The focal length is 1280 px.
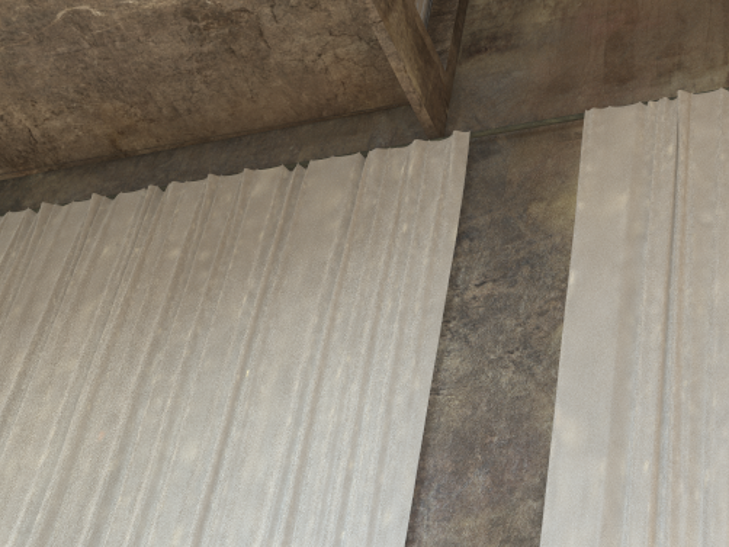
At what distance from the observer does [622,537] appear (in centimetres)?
769

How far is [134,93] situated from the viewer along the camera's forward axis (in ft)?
39.2

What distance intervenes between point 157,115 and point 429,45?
9.02ft

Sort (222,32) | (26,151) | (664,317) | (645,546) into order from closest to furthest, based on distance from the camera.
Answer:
(645,546)
(664,317)
(222,32)
(26,151)

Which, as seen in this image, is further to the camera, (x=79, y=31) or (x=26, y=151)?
(x=26, y=151)

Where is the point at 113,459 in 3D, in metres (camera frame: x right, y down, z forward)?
(-1.87, 1.40, 9.76)

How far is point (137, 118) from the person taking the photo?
1218 centimetres

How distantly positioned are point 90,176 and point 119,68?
1.35 m

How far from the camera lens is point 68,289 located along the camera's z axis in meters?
11.3

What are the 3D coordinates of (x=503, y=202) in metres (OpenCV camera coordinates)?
(1.11, -0.56, 10.16)

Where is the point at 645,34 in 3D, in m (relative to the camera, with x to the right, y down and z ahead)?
(2.38, -2.03, 10.79)

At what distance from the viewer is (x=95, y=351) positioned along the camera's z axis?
422 inches

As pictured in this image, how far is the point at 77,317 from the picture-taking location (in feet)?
36.4

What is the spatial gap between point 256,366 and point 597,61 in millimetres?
3880

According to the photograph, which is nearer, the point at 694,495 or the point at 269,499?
the point at 694,495

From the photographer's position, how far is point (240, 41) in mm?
11225

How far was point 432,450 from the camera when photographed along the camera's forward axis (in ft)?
29.0

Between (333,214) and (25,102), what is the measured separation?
11.3 feet

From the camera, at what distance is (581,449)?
8.15 m

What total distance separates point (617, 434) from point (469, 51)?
466 centimetres

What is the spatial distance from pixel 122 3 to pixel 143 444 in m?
3.82

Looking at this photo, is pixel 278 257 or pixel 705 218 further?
pixel 278 257

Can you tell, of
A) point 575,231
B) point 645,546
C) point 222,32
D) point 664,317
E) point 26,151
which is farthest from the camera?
point 26,151
